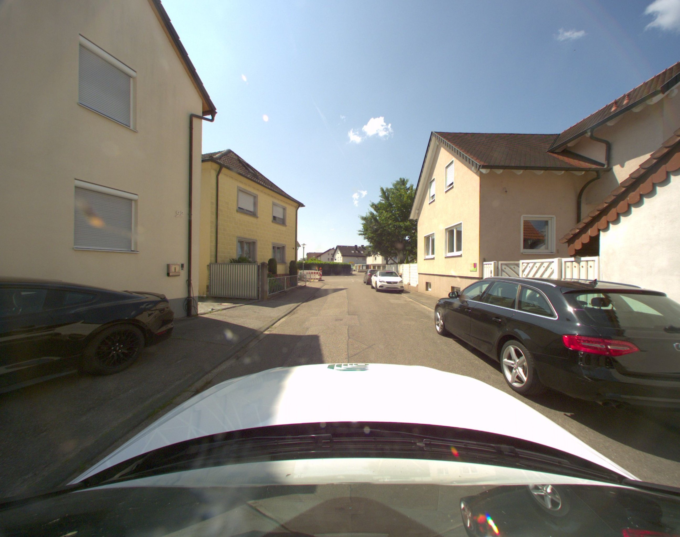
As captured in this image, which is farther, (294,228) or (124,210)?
(294,228)

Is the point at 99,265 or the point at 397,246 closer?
the point at 99,265

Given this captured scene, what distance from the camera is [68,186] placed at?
499 centimetres

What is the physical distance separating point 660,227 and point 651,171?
801mm

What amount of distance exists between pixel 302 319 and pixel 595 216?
698cm

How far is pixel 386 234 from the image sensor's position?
2528 centimetres

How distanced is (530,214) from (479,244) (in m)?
2.18

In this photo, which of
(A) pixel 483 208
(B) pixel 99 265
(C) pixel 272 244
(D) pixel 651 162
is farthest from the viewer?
(C) pixel 272 244

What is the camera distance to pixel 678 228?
132 inches

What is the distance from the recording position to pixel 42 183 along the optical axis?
4.67m

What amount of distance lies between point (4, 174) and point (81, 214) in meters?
1.16

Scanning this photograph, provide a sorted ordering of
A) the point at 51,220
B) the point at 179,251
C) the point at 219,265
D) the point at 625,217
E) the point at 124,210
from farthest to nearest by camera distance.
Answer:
the point at 219,265 > the point at 179,251 > the point at 124,210 > the point at 51,220 > the point at 625,217

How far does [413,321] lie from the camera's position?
7.33m

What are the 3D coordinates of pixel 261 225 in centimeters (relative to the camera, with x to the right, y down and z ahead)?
(-547, -266, 1663)

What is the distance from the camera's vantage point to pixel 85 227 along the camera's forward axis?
536 centimetres

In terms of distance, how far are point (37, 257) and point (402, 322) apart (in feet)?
25.5

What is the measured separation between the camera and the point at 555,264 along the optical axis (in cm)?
557

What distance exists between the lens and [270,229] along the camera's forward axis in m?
17.6

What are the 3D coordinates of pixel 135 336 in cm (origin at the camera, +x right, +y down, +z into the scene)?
(-300, 99, 365)

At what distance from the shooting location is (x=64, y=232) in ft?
16.3

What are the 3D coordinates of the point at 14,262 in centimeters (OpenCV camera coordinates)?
(-566, -8, 436)

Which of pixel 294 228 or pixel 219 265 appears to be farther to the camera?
pixel 294 228

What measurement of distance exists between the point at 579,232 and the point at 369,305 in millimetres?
6861
